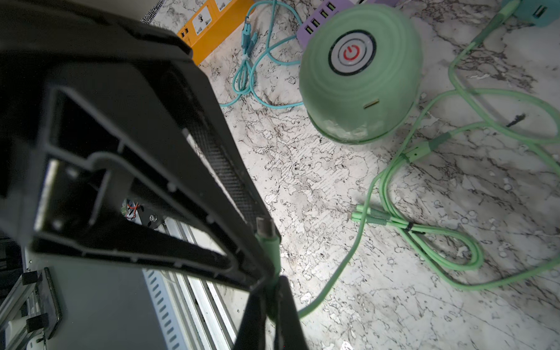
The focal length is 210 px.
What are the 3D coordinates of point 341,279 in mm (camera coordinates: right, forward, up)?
(66, 233, -105)

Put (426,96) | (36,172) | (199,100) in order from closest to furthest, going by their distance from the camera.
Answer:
(36,172) → (199,100) → (426,96)

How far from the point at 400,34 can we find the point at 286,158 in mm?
170

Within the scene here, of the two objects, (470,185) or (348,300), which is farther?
(348,300)

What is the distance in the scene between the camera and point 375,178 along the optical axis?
0.752 ft

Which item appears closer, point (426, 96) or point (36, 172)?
point (36, 172)

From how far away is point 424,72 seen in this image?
0.729ft

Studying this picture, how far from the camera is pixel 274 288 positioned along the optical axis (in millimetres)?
86

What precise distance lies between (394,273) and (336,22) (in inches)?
8.43

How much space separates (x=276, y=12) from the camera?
30.8 cm

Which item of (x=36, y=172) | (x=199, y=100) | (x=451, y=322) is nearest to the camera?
(x=36, y=172)

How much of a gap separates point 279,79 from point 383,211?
205 mm

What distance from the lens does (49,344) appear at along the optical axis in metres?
0.466

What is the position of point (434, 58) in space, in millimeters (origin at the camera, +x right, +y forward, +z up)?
(157, 220, 111)

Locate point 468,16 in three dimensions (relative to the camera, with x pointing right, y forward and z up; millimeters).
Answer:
(184, 213, 145)

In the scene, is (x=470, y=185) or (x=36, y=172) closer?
(x=36, y=172)

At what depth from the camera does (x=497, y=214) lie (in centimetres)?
18.9

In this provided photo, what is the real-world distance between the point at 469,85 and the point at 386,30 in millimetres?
134

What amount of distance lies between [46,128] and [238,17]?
361 millimetres

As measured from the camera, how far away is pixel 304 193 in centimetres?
26.0

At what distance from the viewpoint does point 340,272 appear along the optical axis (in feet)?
0.749

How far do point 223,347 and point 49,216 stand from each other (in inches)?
12.13

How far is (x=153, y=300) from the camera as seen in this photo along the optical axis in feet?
1.131
